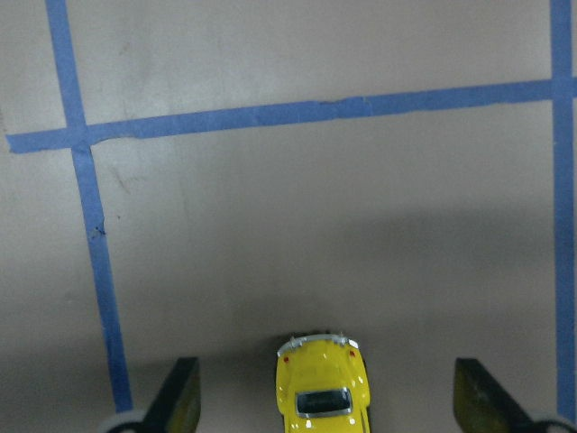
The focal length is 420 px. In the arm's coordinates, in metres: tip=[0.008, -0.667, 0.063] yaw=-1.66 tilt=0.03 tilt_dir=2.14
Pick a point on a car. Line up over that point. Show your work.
Car: at (323, 392)
Going straight down, the gripper lands at: (317, 309)
Gap right in the picture ≈ 0.001 m
Gap up in the picture ≈ -0.028 m
Picture right, in the arm's axes = (cos(yaw), sin(yaw)) = (cos(-1.66), sin(-1.66)) = (-0.089, -0.996)
Picture up, in the arm's axes = (-sin(yaw), cos(yaw)) = (0.996, -0.089)
Move = gap right · picture right + gap up · picture up = 0.001 · (-0.089, -0.996) + (-0.028) · (0.996, -0.089) = (-0.028, 0.001) m
New position = tip + move = (0.008, -0.667) + (-0.028, 0.001) = (-0.020, -0.666) m
Length of the move = √((-0.028)² + 0.001²) = 0.028 m
Lined up to begin with (within 0.02 m)? 0.028 ≥ 0.02, so no
